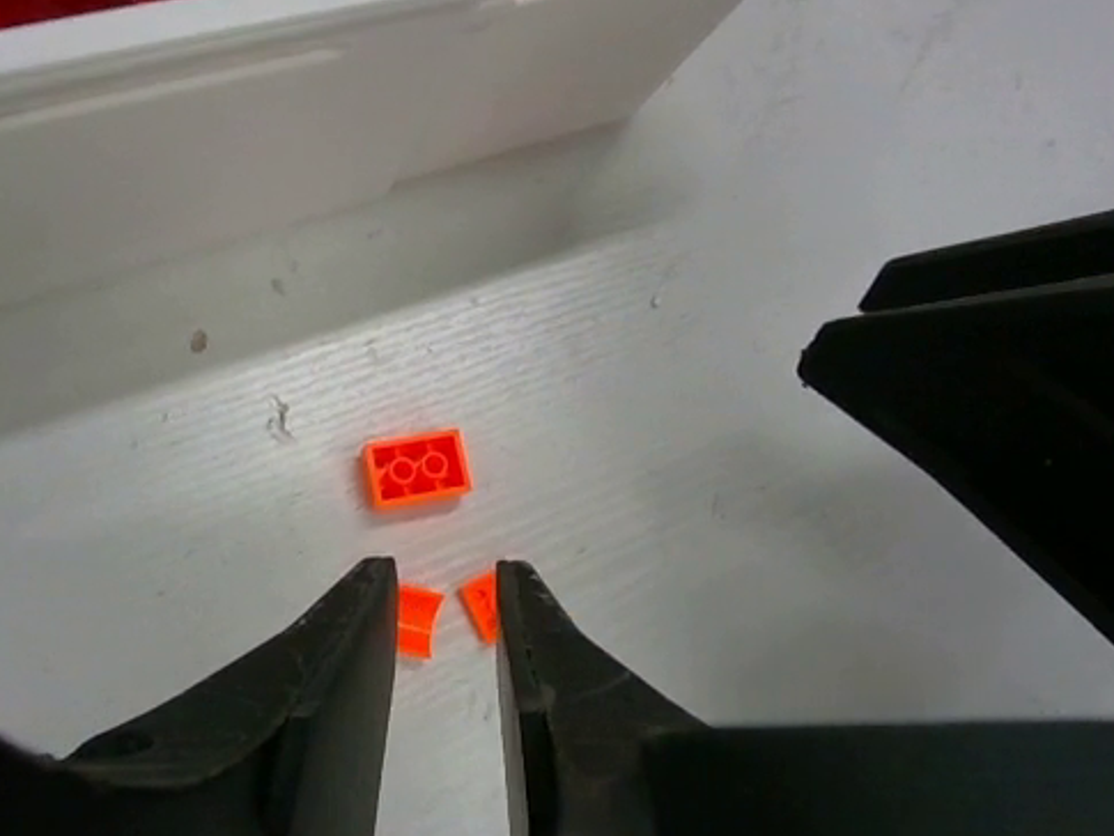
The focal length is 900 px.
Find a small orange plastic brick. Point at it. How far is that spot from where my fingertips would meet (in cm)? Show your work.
Where the fingertips would meet: at (456, 579), depth ≈ 14.9 cm
Small orange plastic brick: at (423, 467), depth ≈ 21.6 cm
Forward = object depth − fingertip depth = 21.6 − 14.9 = 6.7 cm
Right of the fingertips ≈ -1.1 cm
Down from the fingertips ≈ -2.0 cm
Total distance = √(forward² + right² + down²) = √(6.7² + (-1.1)² + (-2.0)²) = 7.1 cm
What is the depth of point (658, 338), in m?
0.252
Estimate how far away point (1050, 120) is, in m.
0.307
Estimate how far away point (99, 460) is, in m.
0.209
